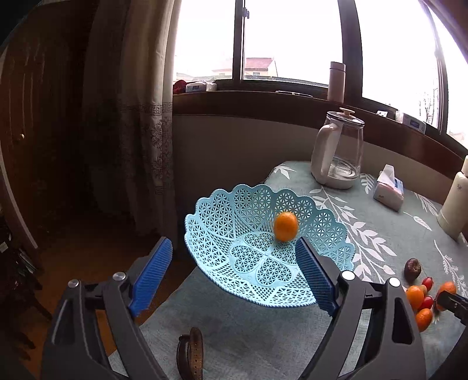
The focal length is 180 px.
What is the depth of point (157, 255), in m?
0.09
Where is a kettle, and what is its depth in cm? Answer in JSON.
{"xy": [337, 155], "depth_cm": 41.6}
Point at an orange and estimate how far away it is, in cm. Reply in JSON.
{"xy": [286, 226], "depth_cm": 25.5}
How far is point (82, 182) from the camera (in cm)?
117.1
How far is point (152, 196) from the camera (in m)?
0.94
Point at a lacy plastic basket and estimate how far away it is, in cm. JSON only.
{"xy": [231, 242], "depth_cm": 25.8}
